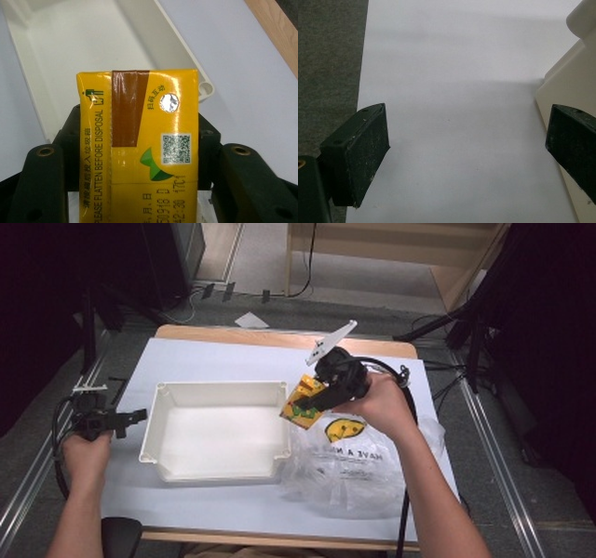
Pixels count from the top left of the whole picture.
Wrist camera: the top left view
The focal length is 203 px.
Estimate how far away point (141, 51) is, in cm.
33.5
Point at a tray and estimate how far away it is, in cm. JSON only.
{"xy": [37, 59], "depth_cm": 33.3}
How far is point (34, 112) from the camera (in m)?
0.31
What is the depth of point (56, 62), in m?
0.33
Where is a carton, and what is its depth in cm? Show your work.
Position in the image: (138, 139)
Endpoints: (80, 146), (197, 146)
Apparent size = 197 − 80 = 117 px
Real size ≈ 4.4 cm
Depth = focal length × real size ÷ apparent size = 203 × 4.4 ÷ 117 = 7.6 cm
